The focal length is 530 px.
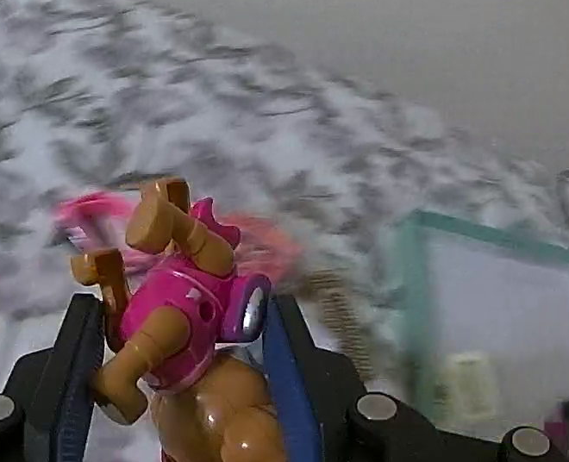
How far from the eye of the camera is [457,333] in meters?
0.382

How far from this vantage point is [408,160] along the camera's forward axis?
1.570ft

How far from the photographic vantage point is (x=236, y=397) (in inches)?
4.37

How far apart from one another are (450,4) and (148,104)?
33.2 centimetres

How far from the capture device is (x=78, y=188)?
33.9 cm

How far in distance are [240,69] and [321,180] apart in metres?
0.141

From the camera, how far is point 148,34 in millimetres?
466

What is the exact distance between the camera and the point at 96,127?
37.5 centimetres

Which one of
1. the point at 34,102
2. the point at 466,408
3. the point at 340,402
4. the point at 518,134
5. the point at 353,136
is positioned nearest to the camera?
the point at 340,402

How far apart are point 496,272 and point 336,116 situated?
0.666ft

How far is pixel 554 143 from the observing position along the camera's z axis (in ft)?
1.997

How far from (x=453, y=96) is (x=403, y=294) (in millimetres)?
298

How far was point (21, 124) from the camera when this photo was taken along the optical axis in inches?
13.84

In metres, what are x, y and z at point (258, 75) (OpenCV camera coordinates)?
(-0.022, -0.145, 0.483)

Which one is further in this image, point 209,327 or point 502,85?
point 502,85

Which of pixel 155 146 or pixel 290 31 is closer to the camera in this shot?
pixel 155 146

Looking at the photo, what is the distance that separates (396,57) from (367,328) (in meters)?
0.328

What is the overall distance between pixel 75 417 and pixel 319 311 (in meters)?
0.266

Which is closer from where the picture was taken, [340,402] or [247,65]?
[340,402]

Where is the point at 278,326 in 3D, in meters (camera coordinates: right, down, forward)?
(-0.001, 0.020, 0.109)

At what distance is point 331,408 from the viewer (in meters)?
0.085

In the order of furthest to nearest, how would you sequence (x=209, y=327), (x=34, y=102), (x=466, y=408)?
(x=34, y=102)
(x=466, y=408)
(x=209, y=327)

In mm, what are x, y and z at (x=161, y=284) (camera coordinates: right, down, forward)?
(-27, 12, 115)
